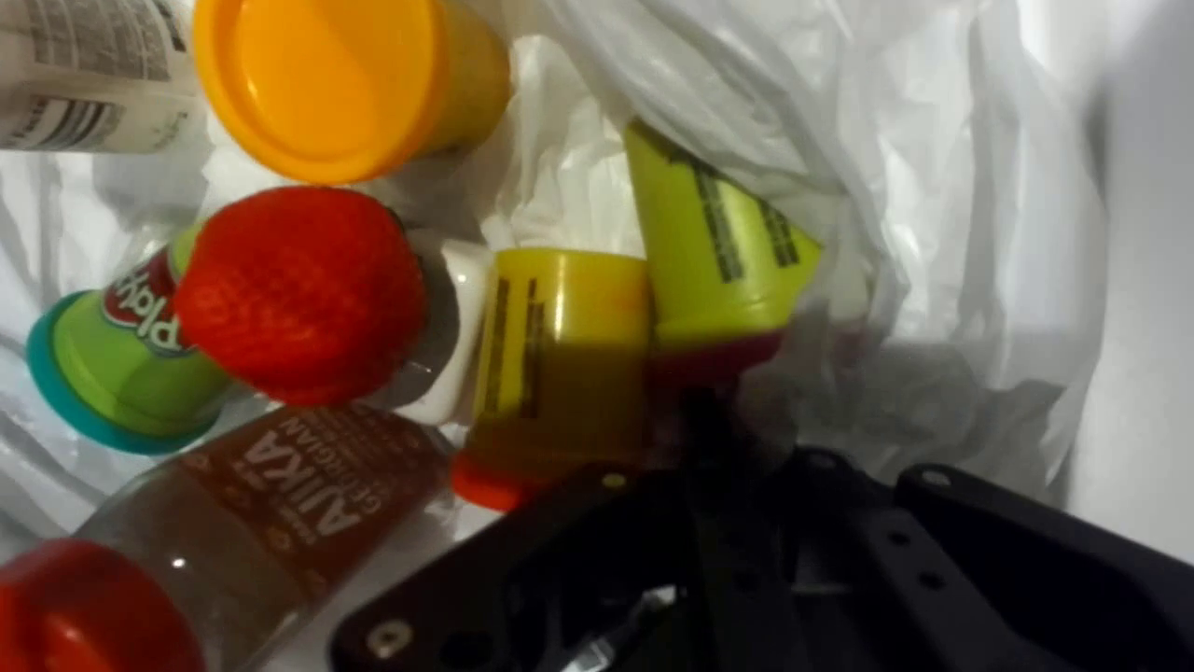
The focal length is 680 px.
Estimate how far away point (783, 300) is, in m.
0.142
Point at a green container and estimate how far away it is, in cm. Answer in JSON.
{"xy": [131, 384], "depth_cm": 17.1}
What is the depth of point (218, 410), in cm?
19.2
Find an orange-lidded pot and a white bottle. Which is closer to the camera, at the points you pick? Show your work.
Orange-lidded pot: pixel (358, 85), depth ≈ 12.9 cm
White bottle: pixel (424, 390), depth ≈ 16.9 cm
Compare the depths: 12.9 < 16.9
Closer: orange-lidded pot
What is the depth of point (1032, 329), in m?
0.134
